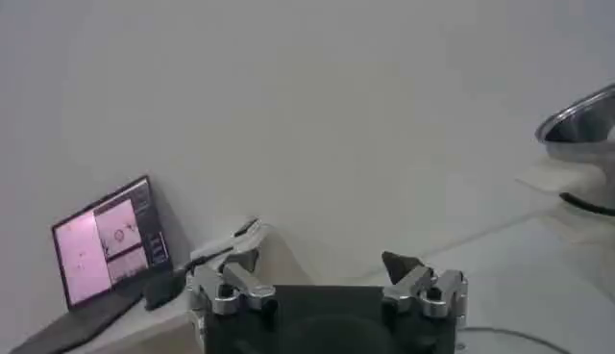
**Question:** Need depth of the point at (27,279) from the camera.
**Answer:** 97 cm or so.

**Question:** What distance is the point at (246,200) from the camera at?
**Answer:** Estimated at 77 cm.

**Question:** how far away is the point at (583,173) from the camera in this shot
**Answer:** It's about 29 cm away.

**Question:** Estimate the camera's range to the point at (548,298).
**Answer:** Roughly 43 cm from the viewpoint.

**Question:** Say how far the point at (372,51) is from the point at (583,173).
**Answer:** 45 cm

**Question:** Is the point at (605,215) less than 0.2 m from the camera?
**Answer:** no

